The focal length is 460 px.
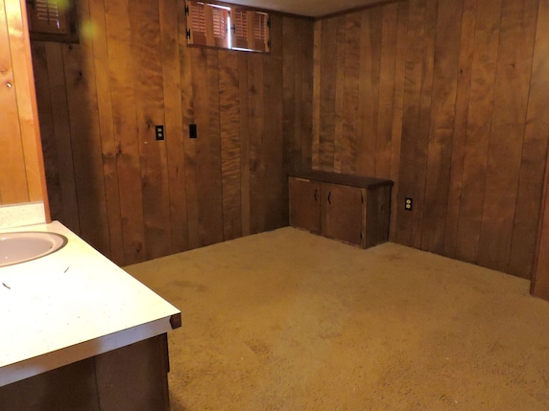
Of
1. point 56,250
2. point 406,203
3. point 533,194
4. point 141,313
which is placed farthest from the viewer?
point 406,203

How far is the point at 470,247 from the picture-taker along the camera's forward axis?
351cm

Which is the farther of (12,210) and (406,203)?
(406,203)

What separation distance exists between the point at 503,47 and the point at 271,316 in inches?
94.5

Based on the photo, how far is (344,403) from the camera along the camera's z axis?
189 cm

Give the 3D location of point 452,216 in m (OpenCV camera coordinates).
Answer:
(1.40, 0.09, 3.59)

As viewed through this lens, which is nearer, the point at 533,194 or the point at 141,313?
the point at 141,313

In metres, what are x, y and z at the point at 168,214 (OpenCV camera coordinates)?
(-0.87, 0.07, 3.72)

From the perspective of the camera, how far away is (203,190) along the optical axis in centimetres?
389

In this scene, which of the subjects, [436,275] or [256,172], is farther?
[256,172]

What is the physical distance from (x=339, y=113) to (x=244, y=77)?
0.97 m

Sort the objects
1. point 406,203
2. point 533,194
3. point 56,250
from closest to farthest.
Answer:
point 56,250 < point 533,194 < point 406,203

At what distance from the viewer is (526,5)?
299cm

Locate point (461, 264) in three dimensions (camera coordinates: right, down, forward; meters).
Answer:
(1.43, 0.46, 3.50)

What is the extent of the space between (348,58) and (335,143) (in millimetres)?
779

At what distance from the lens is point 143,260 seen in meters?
3.65

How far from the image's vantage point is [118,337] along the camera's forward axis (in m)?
0.96

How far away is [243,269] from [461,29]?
2.39 m

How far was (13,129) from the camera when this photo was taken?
1703mm

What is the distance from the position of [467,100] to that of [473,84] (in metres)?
0.11

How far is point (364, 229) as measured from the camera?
3856mm

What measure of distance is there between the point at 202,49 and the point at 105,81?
852mm

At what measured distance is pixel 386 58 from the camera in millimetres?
3863
